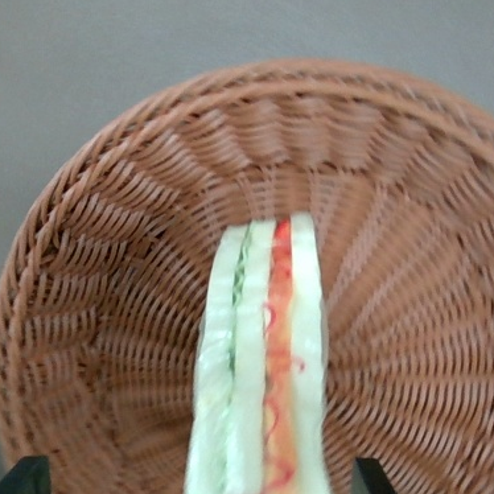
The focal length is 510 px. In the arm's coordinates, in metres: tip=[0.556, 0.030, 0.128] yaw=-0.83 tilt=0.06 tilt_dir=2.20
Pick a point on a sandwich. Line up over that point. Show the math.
Sandwich: at (258, 386)
Where the gripper would land: (210, 444)
Error right in the image ≈ 0.016 m
Error up in the image ≈ 0.014 m
Image right, in the arm's axes = (cos(yaw), sin(yaw)) = (cos(-0.83), sin(-0.83)) = (0.675, -0.738)
Image up, in the arm's axes = (-sin(yaw), cos(yaw)) = (0.738, 0.675)
Move = error right × image right + error up × image up = 0.016 × (0.675, -0.738) + 0.014 × (0.738, 0.675) = (0.021, -0.002) m
Target = tip + move = (0.556, 0.030) + (0.021, -0.002) = (0.577, 0.028) m
Length of the move = √(0.021² + (-0.002)²) = 0.021 m
Lined up already (within 0.02 m)? 0.021 ≥ 0.02, so no
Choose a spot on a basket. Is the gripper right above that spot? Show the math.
Basket: at (451, 243)
Where the gripper would land: (210, 444)
Error right in the image ≈ 0.115 m
Error up in the image ≈ 0.063 m
Image right, in the arm's axes = (cos(yaw), sin(yaw)) = (cos(-0.83), sin(-0.83)) = (0.675, -0.738)
Image up, in the arm's axes = (-sin(yaw), cos(yaw)) = (0.738, 0.675)
Move = error right × image right + error up × image up = 0.115 × (0.675, -0.738) + 0.063 × (0.738, 0.675) = (0.124, -0.042) m
Target = tip + move = (0.556, 0.030) + (0.124, -0.042) = (0.680, -0.012) m
Length of the move = √(0.124² + (-0.042)²) = 0.131 m
Lined up (within 0.02 m)? 0.131 ≥ 0.02, so no
